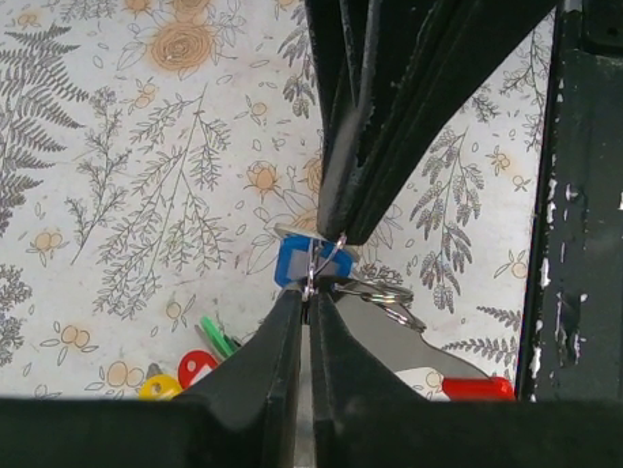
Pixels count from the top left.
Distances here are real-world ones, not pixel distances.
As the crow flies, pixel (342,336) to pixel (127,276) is 215mm.
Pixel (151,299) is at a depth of 286mm.
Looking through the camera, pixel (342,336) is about 107mm away.
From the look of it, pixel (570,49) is 317mm from the camera.
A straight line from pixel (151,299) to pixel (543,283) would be 205mm long.
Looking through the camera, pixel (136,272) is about 293mm away.
